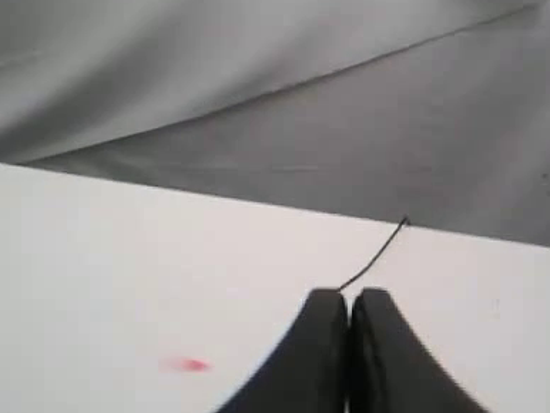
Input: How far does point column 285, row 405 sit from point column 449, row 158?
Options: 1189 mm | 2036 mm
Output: 1189 mm
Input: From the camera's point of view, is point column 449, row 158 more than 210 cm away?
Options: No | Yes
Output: No
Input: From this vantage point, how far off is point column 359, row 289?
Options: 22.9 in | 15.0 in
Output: 22.9 in
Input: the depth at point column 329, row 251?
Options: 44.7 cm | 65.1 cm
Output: 65.1 cm
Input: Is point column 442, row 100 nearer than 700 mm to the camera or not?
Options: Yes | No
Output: No
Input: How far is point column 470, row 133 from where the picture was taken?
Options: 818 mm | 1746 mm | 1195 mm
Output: 1195 mm
